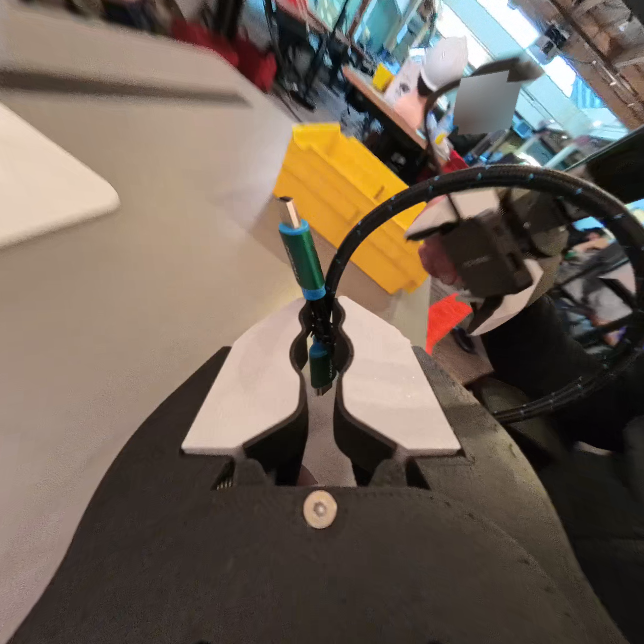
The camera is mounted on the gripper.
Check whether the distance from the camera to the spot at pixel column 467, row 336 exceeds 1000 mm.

yes

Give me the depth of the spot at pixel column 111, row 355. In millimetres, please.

approx. 195 mm

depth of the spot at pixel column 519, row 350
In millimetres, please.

approx. 358 mm

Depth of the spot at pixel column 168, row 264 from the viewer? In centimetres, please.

approx. 26.4 cm

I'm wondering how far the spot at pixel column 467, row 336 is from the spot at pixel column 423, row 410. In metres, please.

approx. 2.492 m

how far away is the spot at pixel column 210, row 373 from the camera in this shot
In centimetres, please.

approx. 8.3 cm

